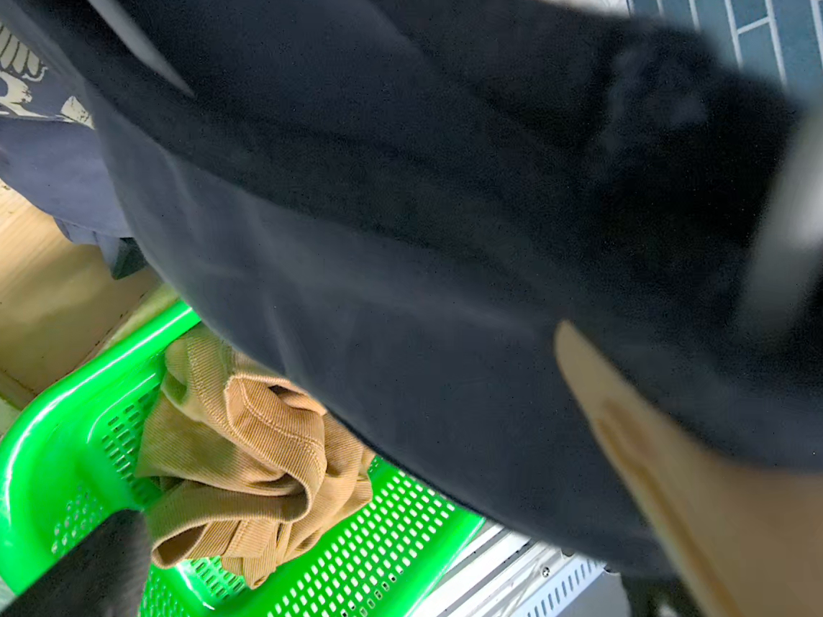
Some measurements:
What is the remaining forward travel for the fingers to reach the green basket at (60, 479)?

14.2 cm.

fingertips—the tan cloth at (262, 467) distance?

25.0 cm.

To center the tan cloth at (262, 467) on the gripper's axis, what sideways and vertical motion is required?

Left 7.6 cm, then down 17.9 cm.

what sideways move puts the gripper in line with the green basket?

Left 19.6 cm.

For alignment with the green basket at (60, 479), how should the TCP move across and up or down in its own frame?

Left 19.6 cm, then down 17.0 cm.

